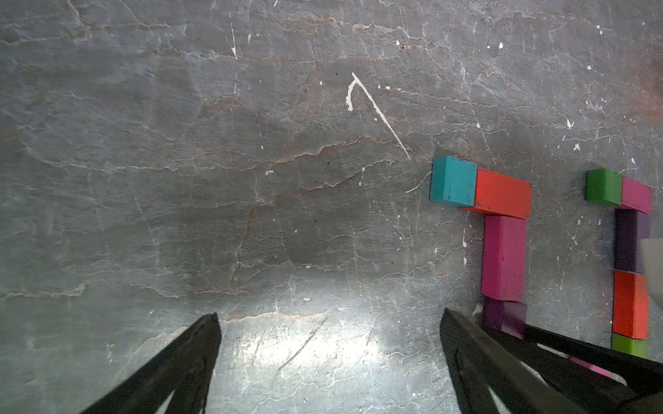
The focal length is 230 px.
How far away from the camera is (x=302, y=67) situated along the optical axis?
0.149 m

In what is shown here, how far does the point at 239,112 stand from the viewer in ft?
0.445

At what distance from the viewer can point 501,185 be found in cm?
18.0

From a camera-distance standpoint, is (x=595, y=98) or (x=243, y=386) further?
(x=595, y=98)

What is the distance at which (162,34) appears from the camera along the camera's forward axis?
0.410ft

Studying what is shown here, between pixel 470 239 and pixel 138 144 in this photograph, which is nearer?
pixel 138 144

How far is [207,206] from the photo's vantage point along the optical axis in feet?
0.421

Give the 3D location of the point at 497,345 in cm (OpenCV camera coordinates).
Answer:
(5.2, 4.3, 7.3)

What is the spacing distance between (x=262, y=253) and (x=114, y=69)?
0.383 feet

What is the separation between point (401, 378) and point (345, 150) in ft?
0.507

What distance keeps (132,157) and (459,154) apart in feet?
0.712

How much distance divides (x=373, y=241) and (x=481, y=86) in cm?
15.8

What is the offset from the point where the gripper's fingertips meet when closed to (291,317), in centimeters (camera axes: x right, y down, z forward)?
(-2.4, 1.7, 4.5)

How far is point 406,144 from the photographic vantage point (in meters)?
0.172

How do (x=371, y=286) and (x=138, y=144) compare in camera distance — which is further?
(x=371, y=286)

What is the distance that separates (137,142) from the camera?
0.119 metres

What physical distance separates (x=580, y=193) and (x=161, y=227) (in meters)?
0.367

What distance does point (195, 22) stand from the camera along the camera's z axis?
130mm

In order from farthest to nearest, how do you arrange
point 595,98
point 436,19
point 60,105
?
point 595,98
point 436,19
point 60,105

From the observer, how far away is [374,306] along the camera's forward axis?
0.158 metres

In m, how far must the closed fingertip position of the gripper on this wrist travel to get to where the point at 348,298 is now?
0.059

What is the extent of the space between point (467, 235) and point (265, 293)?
0.159 m

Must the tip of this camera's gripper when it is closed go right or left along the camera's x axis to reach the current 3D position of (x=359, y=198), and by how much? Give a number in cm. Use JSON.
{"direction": "right", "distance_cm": 2.0}

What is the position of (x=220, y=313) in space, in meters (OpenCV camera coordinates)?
(-0.061, 0.060, 0.128)

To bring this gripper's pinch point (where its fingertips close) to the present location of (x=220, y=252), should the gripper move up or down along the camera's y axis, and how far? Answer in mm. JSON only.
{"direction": "up", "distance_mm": 22}

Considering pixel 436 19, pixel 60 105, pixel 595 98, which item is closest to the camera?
pixel 60 105

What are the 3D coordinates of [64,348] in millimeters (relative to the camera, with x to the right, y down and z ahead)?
(-123, 65, 107)
